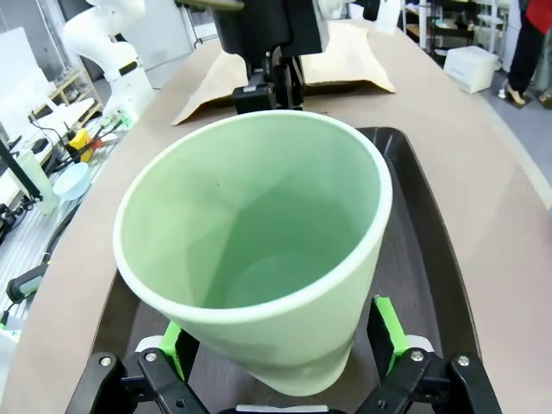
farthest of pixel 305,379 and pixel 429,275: pixel 429,275
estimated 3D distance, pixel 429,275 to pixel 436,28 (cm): 286.1
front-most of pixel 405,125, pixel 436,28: pixel 405,125
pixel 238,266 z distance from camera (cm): 15.4
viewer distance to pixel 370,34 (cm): 67.3
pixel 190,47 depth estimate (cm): 385.7
